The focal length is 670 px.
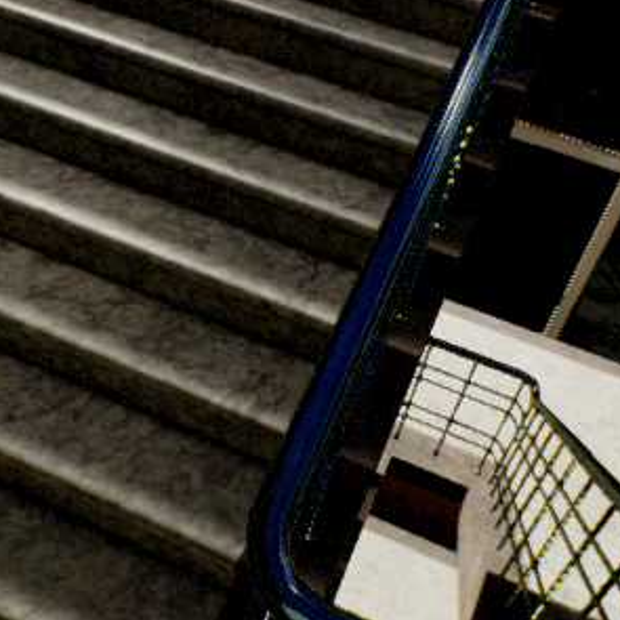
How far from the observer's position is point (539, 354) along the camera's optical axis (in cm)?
613

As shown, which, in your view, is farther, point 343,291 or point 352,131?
point 352,131

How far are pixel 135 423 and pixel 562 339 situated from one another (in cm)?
544

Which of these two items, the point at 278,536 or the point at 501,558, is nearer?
the point at 278,536

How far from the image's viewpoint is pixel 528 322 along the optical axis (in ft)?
21.5

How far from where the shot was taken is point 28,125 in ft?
7.75

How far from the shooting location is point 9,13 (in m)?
2.47

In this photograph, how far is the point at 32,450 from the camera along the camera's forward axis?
182 cm

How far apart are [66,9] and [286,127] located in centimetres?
101

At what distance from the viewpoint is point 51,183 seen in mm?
2245

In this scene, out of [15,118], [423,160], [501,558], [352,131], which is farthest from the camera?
[501,558]

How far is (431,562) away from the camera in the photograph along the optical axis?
8.25 metres

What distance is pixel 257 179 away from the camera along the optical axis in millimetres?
2152

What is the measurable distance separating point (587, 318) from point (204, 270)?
5.21 metres

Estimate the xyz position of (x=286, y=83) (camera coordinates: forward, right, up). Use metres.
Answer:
(2.39, -0.08, 0.80)

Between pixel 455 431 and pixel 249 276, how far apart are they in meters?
3.53

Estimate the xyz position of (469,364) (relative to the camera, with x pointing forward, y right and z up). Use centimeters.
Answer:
(583, 140, -48)

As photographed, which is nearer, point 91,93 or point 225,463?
point 225,463

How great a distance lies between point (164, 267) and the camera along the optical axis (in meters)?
2.03

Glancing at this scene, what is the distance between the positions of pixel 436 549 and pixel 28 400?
7420mm

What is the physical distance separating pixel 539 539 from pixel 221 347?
106 inches

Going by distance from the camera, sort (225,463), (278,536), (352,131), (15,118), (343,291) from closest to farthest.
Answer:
(278,536)
(225,463)
(343,291)
(352,131)
(15,118)

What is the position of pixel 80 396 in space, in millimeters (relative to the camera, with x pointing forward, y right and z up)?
(2006, -676, -257)
